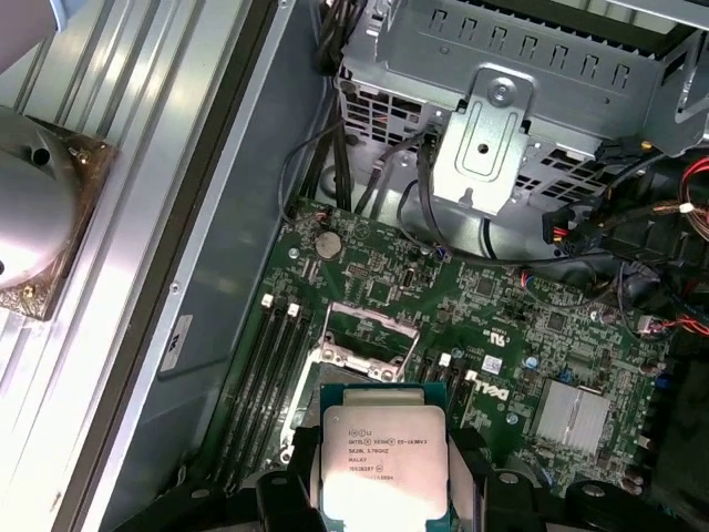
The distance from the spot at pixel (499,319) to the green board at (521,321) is 0.6 inches.
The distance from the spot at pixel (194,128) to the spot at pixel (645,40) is 13.0 inches.
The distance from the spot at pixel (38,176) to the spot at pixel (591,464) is 18.2 inches.
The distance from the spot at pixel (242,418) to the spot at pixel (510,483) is 10.2 inches.
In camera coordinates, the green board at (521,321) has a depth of 12.9 inches.
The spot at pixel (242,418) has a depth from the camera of 12.8 inches.
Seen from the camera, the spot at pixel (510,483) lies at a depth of 4.1 inches.
